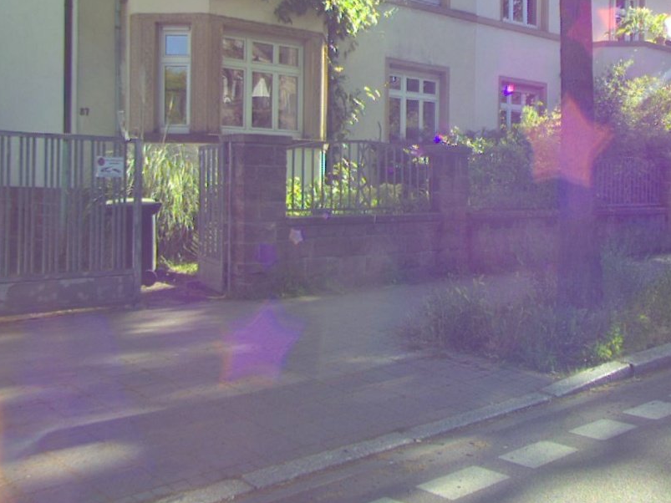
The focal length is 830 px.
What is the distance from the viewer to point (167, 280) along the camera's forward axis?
10.8m

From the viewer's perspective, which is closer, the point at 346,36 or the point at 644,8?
the point at 346,36

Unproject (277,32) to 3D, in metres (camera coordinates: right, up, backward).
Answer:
(-0.99, 3.66, -14.15)

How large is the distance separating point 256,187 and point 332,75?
721cm

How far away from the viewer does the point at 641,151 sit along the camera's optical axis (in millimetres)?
16263

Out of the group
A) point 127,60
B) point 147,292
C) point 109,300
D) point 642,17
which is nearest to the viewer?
point 109,300

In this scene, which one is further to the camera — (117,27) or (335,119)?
(335,119)

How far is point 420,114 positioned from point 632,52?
25.4 feet

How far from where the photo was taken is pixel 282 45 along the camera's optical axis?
51.8 feet

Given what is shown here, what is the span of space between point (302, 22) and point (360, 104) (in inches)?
108

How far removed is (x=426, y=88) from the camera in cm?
1865

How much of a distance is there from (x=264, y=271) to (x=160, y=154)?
15.5 feet

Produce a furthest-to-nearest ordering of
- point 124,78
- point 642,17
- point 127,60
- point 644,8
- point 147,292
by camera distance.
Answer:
point 642,17
point 644,8
point 127,60
point 124,78
point 147,292

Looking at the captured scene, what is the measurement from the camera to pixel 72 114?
13165 millimetres

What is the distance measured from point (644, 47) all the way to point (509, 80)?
15.6ft

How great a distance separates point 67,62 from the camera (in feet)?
42.8

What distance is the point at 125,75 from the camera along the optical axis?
1267cm

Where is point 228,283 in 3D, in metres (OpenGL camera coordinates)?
(-1.22, -0.34, -9.54)

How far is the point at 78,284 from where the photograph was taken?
8.20m

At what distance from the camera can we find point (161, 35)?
13341mm

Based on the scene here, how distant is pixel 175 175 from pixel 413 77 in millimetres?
10160

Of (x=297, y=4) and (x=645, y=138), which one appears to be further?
(x=645, y=138)

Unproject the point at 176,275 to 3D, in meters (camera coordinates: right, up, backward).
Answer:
(-2.08, -0.29, -11.03)
